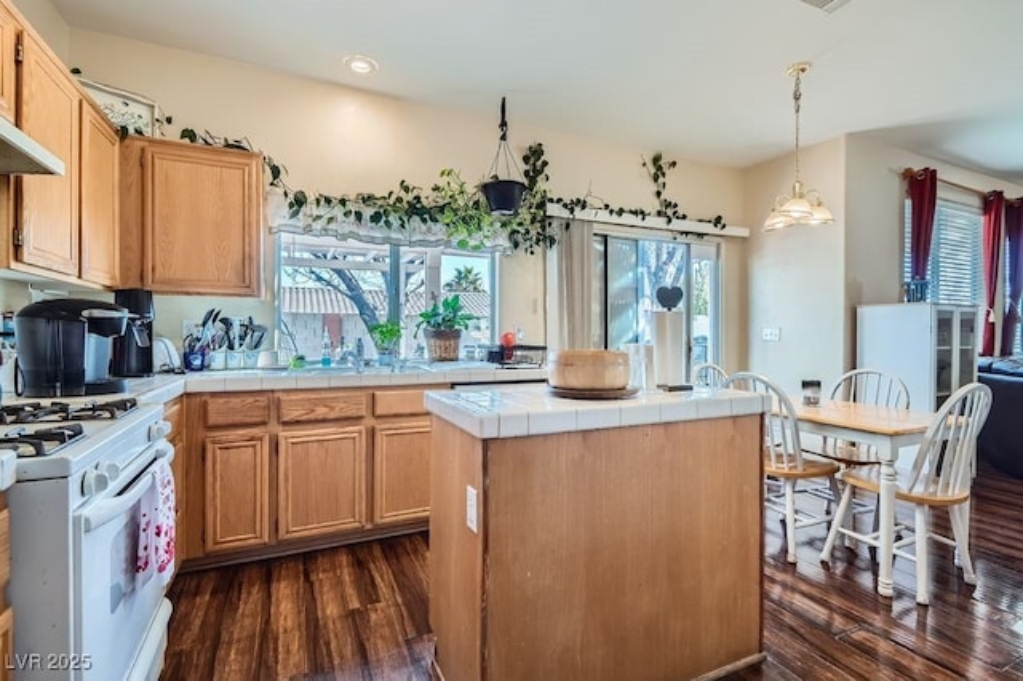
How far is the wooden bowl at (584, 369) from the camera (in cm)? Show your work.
Opposite edges: (549, 369), (630, 369)
Real span ≈ 26.1 cm
Apparent span = 630 - 549 = 81 px
Focal length ≈ 520 px
Depth = focal length × real span / apparent span = 520 × 26.1 / 81 = 167.6 cm
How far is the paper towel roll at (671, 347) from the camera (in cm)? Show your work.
Opposite edges: (668, 310), (670, 385)
Real span ≈ 27.7 cm
Apparent span = √((670 - 668)² + (385 - 310)²) = 75 px
Depth = focal length × real span / apparent span = 520 × 27.7 / 75 = 192.1 cm
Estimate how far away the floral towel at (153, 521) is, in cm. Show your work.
Opposite edges: (158, 461), (155, 575)
Real span ≈ 36.0 cm
Apparent span = √((158 - 155)² + (575 - 461)²) = 114 px
Depth = focal length × real span / apparent span = 520 × 36.0 / 114 = 164.2 cm
